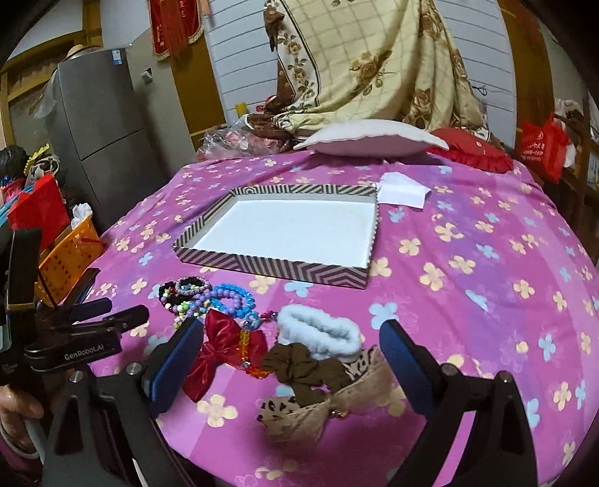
Q: Any idea how far the point at (257, 247) is from the point at (392, 432) in cm? Digits only.
A: 32.9
Q: The point at (257, 247) and the point at (392, 432): which is further from the camera?
A: point at (257, 247)
Q: The point at (148, 112) and the point at (249, 427): which of them is farther from the lens?
A: point at (148, 112)
Q: Tell which is farther away: the point at (402, 364) or the point at (450, 408).
A: point at (402, 364)
Q: i need the depth for the point at (102, 187)
Report lengths in cm. Digits only.
A: 97.6
